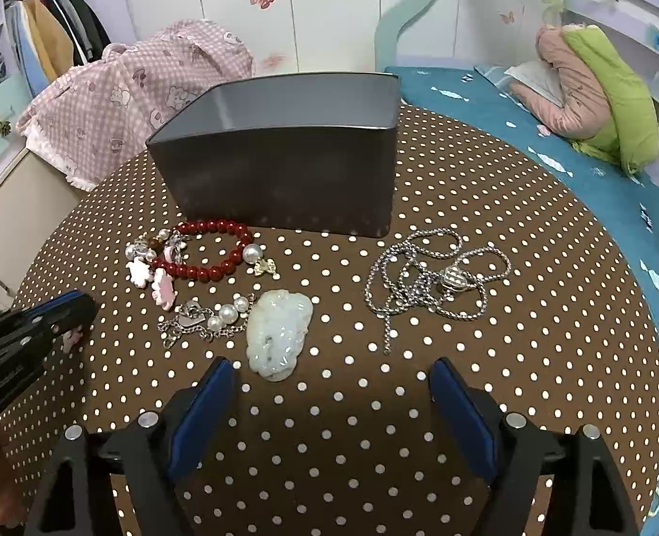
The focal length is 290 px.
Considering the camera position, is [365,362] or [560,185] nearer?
[365,362]

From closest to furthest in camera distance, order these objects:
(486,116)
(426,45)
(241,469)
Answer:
(241,469)
(486,116)
(426,45)

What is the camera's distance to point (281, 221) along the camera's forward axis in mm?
171

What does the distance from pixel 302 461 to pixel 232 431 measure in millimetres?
33

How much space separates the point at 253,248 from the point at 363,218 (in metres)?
0.062

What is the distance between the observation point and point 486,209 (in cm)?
17.5

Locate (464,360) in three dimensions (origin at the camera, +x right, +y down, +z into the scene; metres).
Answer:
(0.061, 0.041, 0.118)

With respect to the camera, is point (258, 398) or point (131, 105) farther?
point (131, 105)

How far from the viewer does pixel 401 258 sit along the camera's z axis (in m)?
0.156

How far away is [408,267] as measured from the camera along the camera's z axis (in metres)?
0.151

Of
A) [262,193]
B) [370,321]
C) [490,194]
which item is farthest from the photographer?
[490,194]

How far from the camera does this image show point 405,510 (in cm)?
8.2

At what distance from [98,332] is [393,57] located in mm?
1520

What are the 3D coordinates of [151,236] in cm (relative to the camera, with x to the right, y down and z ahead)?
(-13.1, -2.5, 18.8)

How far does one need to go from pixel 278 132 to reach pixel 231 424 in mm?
131

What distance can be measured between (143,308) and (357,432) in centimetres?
13.8

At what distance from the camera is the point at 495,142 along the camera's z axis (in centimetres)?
22.8

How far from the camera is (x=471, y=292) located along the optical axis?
0.139 m

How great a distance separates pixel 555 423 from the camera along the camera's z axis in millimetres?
91

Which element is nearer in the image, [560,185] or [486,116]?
[560,185]

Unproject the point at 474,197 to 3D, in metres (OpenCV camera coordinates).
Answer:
(0.101, -0.050, 0.183)

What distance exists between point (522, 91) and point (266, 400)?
4.645 feet

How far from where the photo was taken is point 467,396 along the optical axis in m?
0.077
